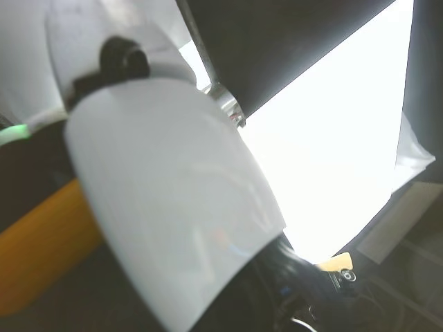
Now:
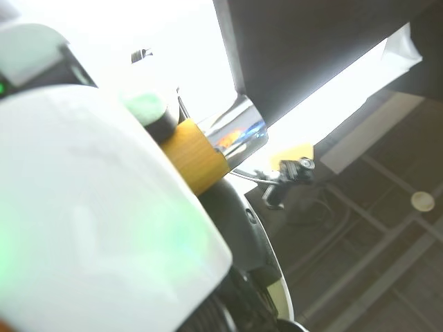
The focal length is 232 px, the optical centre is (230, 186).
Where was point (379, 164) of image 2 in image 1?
[425, 250]
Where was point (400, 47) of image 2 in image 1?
[411, 150]
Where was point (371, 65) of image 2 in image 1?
[388, 167]
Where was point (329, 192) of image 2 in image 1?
[374, 285]
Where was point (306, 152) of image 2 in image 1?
[345, 263]
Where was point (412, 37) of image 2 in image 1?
[418, 144]
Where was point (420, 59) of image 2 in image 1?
[433, 158]
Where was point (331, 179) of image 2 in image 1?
[373, 269]
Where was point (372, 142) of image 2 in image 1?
[410, 227]
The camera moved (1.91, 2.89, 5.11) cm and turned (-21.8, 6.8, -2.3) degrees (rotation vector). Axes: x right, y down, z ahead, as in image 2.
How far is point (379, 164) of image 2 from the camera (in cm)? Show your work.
Match in image 1: (425, 250)
Lens distortion: too large to triangulate
Depth by eye ≈ 182.3 cm
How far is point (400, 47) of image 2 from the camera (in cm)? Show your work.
Match in image 1: (411, 150)
Lens distortion: too large to triangulate
Depth by eye ≈ 52.5 cm
